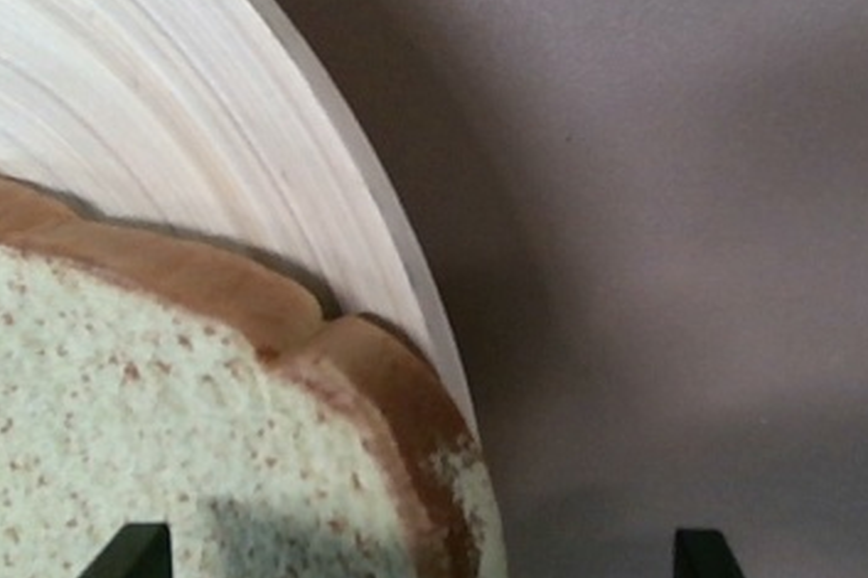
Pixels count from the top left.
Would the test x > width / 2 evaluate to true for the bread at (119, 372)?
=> No
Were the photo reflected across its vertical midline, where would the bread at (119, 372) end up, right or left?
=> Right
